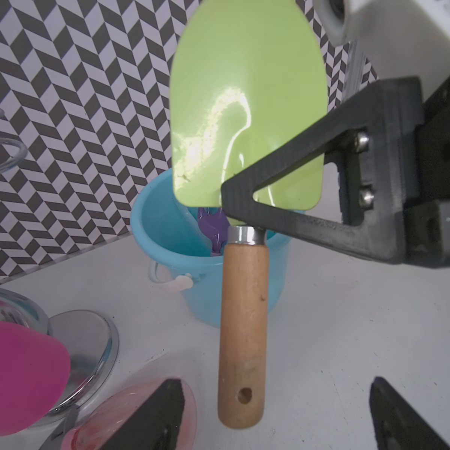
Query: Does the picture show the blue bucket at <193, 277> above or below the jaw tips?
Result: above
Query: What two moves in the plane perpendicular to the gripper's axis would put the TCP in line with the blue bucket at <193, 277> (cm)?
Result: left by 6.7 / down by 7.6
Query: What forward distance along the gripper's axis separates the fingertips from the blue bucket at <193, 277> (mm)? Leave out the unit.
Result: 165
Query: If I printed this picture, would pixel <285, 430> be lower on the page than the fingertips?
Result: yes
